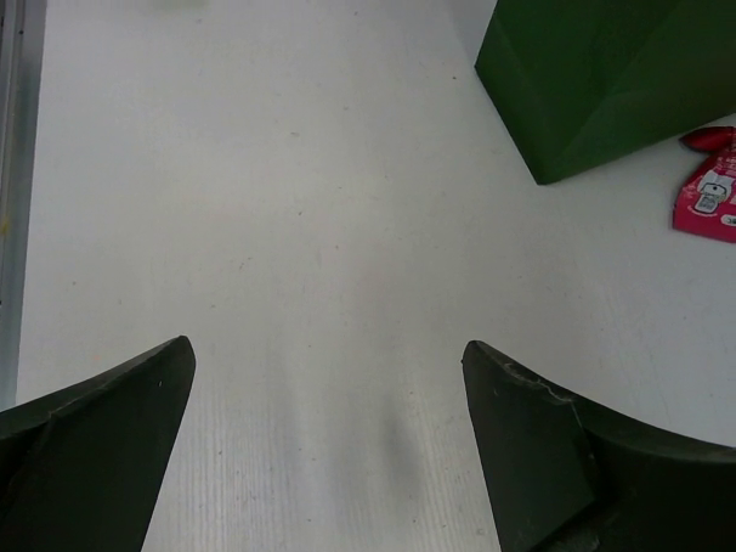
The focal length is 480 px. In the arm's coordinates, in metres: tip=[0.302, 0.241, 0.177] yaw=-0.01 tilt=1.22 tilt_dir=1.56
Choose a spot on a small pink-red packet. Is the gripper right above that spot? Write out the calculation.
Small pink-red packet: pixel (705, 209)
Going straight down, the gripper lands at: (339, 408)
Gap right in the image ≈ 0.249 m
Gap up in the image ≈ 0.131 m
Image right, in the arm's axes = (cos(yaw), sin(yaw)) = (cos(-0.01), sin(-0.01)) = (1.000, -0.010)
Image up, in the arm's axes = (-sin(yaw), cos(yaw)) = (0.010, 1.000)
Move = gap right · image right + gap up · image up = 0.249 · (1.000, -0.010) + 0.131 · (0.010, 1.000) = (0.250, 0.129) m
Target = tip + move = (0.302, 0.241) + (0.250, 0.129) = (0.552, 0.370) m
Distance to move = √(0.250² + 0.129²) = 0.281 m
Lined up (within 0.02 m)? 0.281 ≥ 0.02, so no
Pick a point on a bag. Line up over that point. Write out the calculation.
Bag: pixel (592, 82)
Going straight down, the gripper lands at: (339, 408)
Gap right in the image ≈ 0.136 m
Gap up in the image ≈ 0.160 m
Image right, in the arm's axes = (cos(yaw), sin(yaw)) = (cos(-0.01), sin(-0.01)) = (1.000, -0.010)
Image up, in the arm's axes = (-sin(yaw), cos(yaw)) = (0.010, 1.000)
Move = gap right · image right + gap up · image up = 0.136 · (1.000, -0.010) + 0.160 · (0.010, 1.000) = (0.138, 0.159) m
Target = tip + move = (0.302, 0.241) + (0.138, 0.159) = (0.440, 0.400) m
Distance to move = √(0.138² + 0.159²) = 0.211 m
Lined up before moving (within 0.02 m)? 0.211 ≥ 0.02, so no
